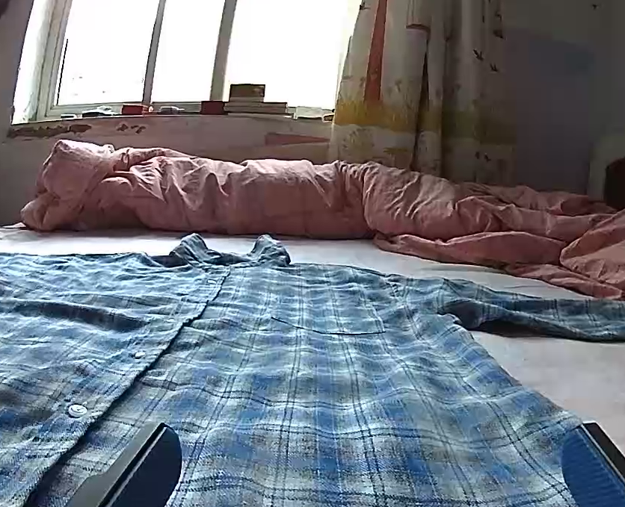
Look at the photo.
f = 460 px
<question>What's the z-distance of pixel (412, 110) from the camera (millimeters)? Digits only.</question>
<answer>1325</answer>
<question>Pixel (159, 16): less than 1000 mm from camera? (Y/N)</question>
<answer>N</answer>
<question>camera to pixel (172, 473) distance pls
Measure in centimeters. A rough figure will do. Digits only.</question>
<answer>10</answer>
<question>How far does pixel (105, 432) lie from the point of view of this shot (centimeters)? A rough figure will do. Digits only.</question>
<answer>22</answer>
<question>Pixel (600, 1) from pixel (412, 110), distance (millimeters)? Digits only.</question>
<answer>1073</answer>
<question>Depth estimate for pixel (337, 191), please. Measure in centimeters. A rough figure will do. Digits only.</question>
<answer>122</answer>
